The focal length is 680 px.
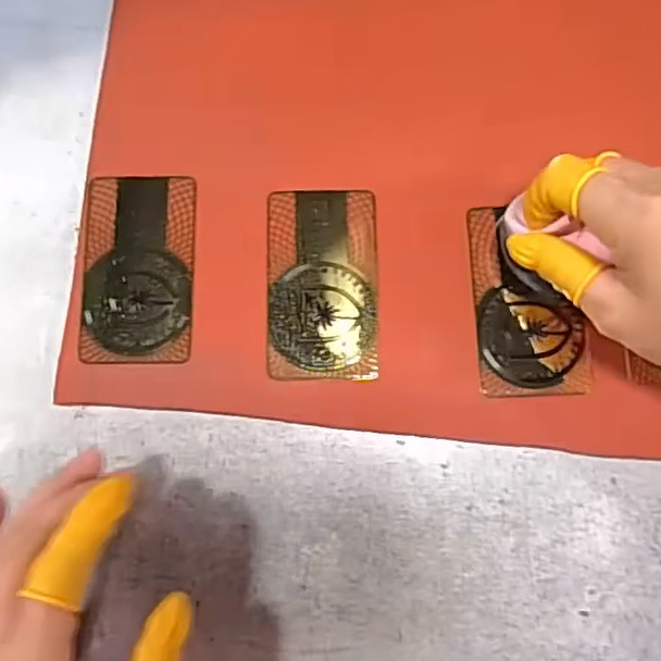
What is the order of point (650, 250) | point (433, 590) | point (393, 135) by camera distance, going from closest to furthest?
point (650, 250) → point (433, 590) → point (393, 135)

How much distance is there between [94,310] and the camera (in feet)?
0.973

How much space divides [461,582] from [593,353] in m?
0.113

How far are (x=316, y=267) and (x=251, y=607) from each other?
0.147 meters

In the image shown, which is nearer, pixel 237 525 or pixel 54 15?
pixel 237 525

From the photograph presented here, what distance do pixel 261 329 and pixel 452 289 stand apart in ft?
0.283

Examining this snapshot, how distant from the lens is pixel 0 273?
30.8cm

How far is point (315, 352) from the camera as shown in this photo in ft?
0.970

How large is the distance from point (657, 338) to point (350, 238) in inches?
5.20

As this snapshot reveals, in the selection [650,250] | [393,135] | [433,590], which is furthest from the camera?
[393,135]

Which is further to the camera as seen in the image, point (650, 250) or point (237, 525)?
point (237, 525)

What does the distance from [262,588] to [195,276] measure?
137mm

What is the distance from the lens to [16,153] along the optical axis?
1.040ft

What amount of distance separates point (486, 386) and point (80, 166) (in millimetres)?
214

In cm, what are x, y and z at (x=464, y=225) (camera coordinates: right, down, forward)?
(6.1, -4.7, 30.5)

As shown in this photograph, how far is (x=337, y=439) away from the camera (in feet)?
0.972

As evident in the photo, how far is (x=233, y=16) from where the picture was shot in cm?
36.1

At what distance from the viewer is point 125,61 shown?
329mm

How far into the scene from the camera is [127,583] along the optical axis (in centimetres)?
28.4

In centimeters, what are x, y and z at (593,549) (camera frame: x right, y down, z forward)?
(11.2, 9.3, 28.8)

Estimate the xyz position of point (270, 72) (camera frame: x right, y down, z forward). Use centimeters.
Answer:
(-3.2, -13.9, 36.2)

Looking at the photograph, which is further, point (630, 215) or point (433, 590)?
point (433, 590)

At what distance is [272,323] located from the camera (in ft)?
0.972
